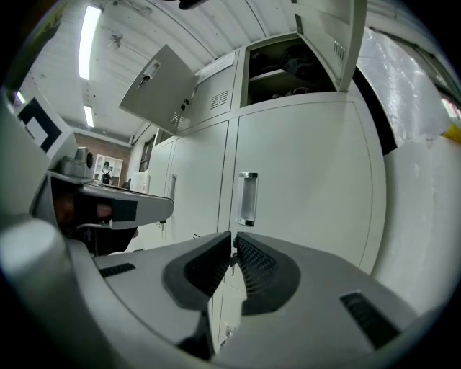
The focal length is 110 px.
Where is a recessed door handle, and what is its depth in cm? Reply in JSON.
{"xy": [247, 198], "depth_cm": 21.6}
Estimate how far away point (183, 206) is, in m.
0.323
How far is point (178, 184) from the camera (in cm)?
35.1
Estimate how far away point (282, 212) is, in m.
0.178
